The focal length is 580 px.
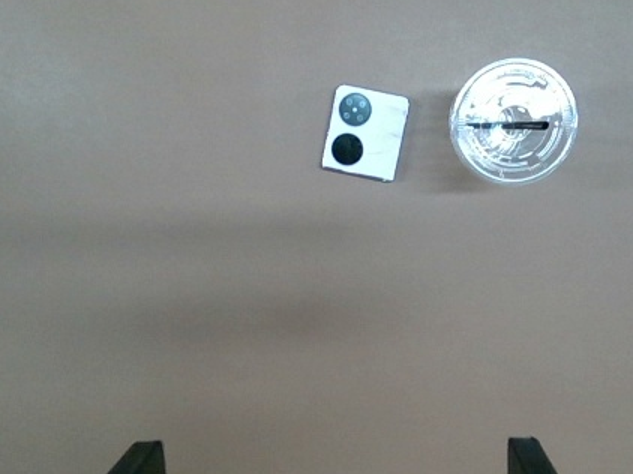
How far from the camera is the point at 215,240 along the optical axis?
2.066ft

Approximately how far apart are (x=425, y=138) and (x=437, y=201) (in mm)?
66

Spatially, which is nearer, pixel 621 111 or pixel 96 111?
pixel 621 111

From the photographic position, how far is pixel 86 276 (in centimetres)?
65.5

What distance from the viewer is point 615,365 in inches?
23.50

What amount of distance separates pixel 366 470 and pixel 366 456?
0.055 ft

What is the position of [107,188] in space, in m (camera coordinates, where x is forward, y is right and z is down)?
(0.635, -0.218, -0.051)

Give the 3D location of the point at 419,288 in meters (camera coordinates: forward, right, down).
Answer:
(0.611, 0.110, 0.055)

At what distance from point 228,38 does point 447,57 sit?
22.0 centimetres

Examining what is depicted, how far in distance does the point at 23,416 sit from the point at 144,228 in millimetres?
267

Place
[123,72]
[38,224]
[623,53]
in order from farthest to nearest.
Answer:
[38,224] > [123,72] > [623,53]

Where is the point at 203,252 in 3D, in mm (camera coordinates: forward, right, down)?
(634, -119, 17)

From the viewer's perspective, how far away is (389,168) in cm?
58.2

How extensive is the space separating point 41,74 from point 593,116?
565 mm

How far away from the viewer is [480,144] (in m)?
0.447

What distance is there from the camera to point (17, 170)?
2.113 feet

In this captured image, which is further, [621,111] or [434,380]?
[434,380]

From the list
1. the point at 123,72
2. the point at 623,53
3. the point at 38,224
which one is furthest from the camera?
the point at 38,224

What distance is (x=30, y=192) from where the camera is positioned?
2.120 ft

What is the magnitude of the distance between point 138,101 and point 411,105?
0.280m

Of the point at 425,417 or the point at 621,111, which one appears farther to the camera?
the point at 425,417

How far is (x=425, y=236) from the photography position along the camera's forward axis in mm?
601

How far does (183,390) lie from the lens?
2.177ft
